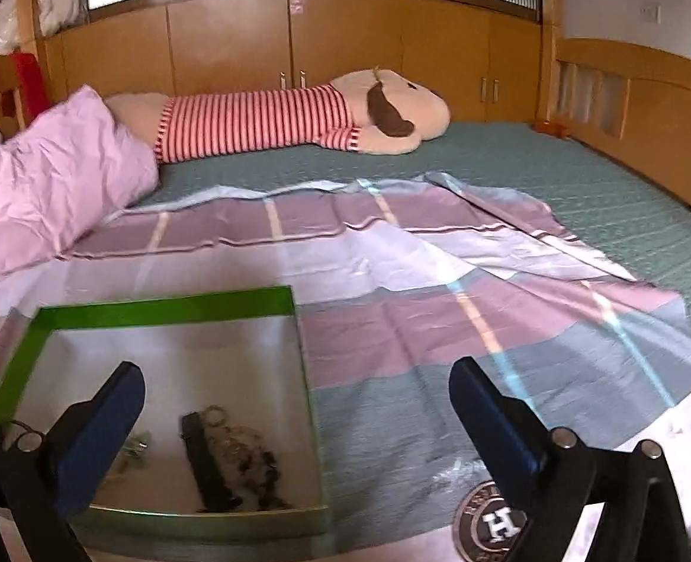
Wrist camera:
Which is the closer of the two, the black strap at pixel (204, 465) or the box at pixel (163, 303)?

The black strap

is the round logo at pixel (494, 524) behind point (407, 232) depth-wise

No

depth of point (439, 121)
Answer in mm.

981mm

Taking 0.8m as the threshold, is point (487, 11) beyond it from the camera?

Yes

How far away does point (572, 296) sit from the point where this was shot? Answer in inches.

16.4in

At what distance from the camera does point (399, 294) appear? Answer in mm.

444mm

